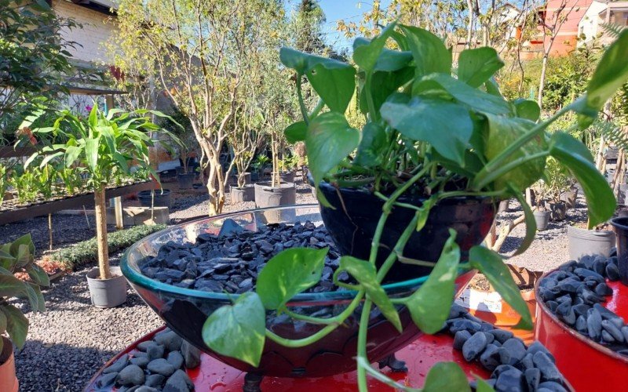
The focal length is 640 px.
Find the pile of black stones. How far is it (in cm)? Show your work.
Pixel: (239, 257)
Edges: (140, 266), (334, 248)
Apparent span = sqrt((334 - 140)^2 + (266 - 248)^2) = 195 px
Physical span ≈ 30.0 cm
Distance = focal length * physical span / apparent span = 640 * 30.0 / 195 = 98.5 cm
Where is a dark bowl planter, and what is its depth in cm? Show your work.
Pixel: (274, 355)
Edges: (120, 264), (409, 343)
Apparent span = sqrt((409 - 120)^2 + (343 - 264)^2) = 300 px
Physical span ≈ 39.3 cm
Distance = focal length * physical span / apparent span = 640 * 39.3 / 300 = 83.8 cm
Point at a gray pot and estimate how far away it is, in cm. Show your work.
Pixel: (589, 242)
Edges: (569, 242), (614, 241)
Apparent span = sqrt((614 - 569)^2 + (242 - 241)^2) = 45 px
Physical span ≈ 21.8 cm
Distance = focal length * physical span / apparent span = 640 * 21.8 / 45 = 310.0 cm
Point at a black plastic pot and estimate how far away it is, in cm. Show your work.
Pixel: (421, 243)
Edges: (323, 221), (490, 229)
Apparent span = sqrt((490 - 323)^2 + (229 - 221)^2) = 167 px
Physical span ≈ 21.3 cm
Distance = focal length * physical span / apparent span = 640 * 21.3 / 167 = 81.6 cm
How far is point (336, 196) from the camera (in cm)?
83.9
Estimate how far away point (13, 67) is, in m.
2.089
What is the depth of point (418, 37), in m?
0.767
